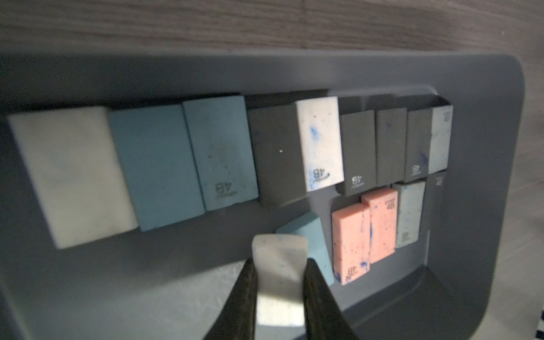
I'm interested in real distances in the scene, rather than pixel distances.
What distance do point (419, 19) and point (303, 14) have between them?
89 millimetres

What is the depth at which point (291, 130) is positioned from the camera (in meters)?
0.090

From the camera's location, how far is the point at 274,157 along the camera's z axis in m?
0.089

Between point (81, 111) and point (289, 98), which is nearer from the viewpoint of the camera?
point (81, 111)

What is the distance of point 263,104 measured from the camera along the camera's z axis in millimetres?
91

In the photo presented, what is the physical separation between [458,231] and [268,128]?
175mm

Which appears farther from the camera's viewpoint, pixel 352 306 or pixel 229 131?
pixel 352 306

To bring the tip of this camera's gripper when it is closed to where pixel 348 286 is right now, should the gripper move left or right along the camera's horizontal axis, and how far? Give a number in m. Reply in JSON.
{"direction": "right", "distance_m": 0.053}

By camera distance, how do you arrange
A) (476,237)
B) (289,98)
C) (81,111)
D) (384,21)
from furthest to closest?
(476,237), (384,21), (289,98), (81,111)

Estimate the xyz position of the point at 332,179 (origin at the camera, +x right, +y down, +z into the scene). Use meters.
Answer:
(0.030, 0.008, 0.104)

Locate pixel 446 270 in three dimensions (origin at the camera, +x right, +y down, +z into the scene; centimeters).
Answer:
(14.6, 8.6, 16.3)

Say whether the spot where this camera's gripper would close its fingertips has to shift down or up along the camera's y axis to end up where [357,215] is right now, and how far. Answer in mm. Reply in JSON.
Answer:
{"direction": "up", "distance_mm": 21}

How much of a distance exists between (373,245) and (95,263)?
15.0cm

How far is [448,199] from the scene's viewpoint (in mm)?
153

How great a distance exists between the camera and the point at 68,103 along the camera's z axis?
6.3cm

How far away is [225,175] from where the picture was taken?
3.23 inches

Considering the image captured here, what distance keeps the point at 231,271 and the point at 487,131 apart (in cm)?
18.4

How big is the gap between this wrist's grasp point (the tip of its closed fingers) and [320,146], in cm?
6.3

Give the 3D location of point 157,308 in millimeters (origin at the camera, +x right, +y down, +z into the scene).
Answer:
(-59, 67, 93)

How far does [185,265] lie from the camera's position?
0.095 m

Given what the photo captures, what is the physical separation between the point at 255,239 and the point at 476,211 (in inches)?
6.54

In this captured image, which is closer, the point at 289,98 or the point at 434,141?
the point at 289,98

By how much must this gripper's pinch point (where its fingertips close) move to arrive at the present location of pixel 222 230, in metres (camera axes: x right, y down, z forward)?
(-0.028, -0.018, 0.004)

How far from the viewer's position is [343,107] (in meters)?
0.107

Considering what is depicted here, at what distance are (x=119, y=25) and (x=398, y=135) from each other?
147 mm

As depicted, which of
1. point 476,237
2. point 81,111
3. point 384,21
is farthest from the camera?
point 476,237

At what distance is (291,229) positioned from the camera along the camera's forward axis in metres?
0.102
